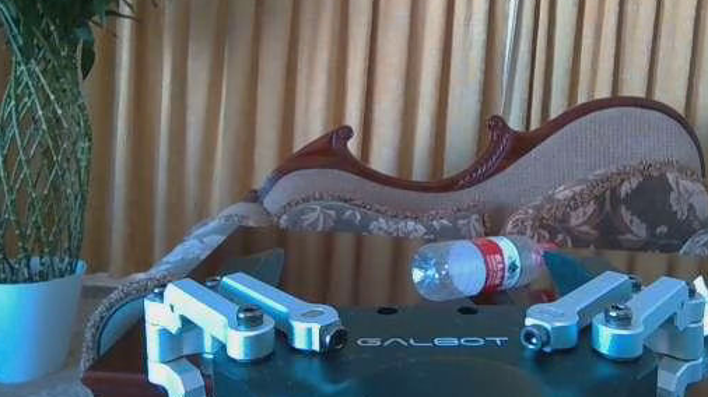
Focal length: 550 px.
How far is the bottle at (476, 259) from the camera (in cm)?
61.8
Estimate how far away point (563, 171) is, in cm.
196.5
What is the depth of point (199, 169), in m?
2.552
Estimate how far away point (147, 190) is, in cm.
252.7
